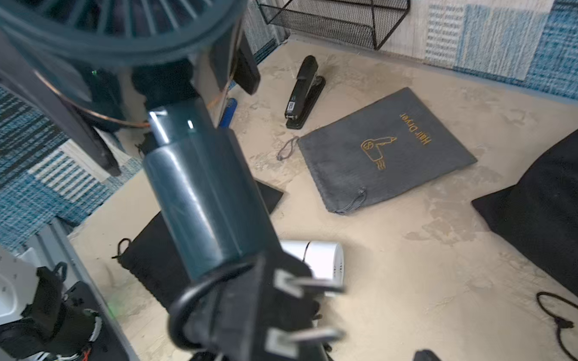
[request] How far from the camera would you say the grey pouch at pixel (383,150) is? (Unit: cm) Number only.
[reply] 51.8
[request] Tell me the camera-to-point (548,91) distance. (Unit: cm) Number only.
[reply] 50.8
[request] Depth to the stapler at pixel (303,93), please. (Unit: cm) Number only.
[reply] 62.8
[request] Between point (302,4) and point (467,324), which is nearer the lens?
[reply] point (467,324)
